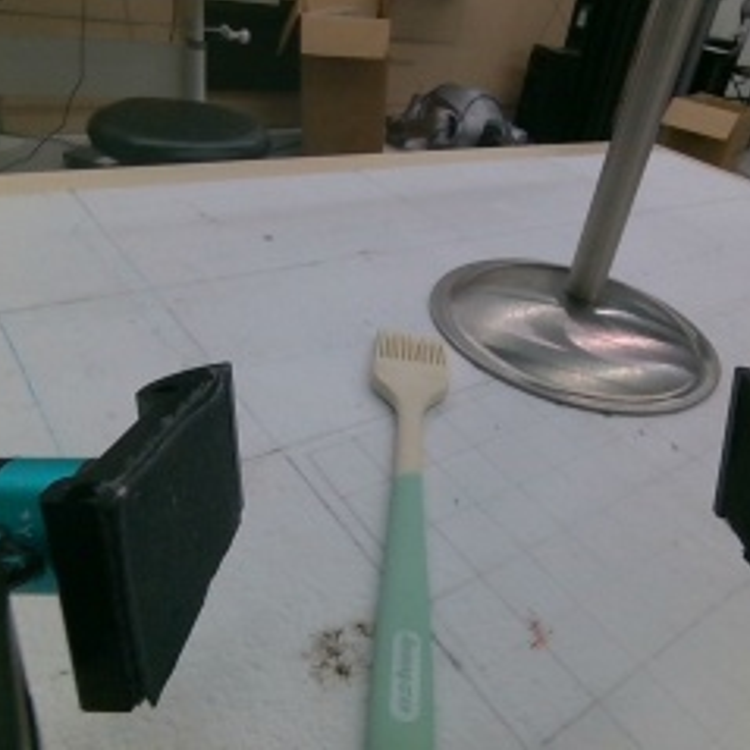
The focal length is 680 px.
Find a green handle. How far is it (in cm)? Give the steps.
Position in the image: (403, 648)
Opposite edges: (378, 611), (428, 611)
Size in pixels = 428 - 378 = 50 px
Physical size ≈ 1.4 cm
Depth = focal length · physical size / size in pixels = 680 · 1.4 / 50 = 19.0 cm
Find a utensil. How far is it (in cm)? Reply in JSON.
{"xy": [412, 378], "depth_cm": 28.7}
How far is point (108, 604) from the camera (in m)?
0.068
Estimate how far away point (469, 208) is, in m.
0.479
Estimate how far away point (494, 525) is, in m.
0.228
